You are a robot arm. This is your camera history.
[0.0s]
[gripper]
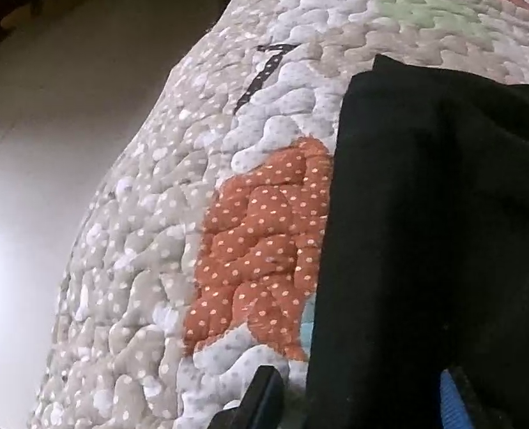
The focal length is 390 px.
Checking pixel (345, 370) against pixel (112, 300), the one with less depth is pixel (345, 370).
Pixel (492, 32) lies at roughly 24.5 centimetres from the camera.
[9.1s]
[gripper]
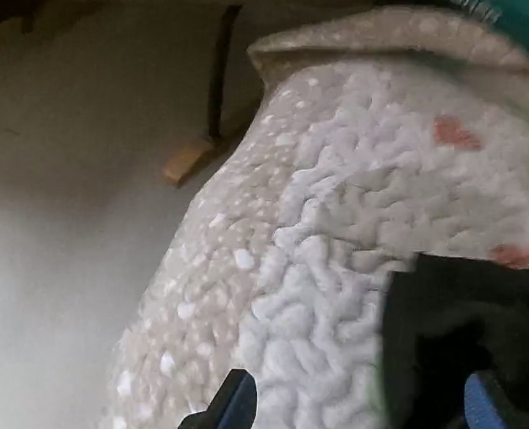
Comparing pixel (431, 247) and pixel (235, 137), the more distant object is pixel (235, 137).
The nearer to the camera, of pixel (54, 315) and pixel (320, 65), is pixel (320, 65).
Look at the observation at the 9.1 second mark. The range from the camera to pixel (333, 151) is 25.7 centimetres.
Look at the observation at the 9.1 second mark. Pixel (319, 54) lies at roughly 31.1 centimetres from the camera.
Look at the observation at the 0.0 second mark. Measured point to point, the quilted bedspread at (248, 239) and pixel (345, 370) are 6.9 centimetres apart.
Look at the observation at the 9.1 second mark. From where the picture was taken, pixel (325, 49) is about 30.7 centimetres away.
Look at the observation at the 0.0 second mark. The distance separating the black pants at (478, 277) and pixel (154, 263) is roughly 12.7 centimetres.
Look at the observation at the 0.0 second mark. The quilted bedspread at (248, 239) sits 15.5 centimetres from the camera.
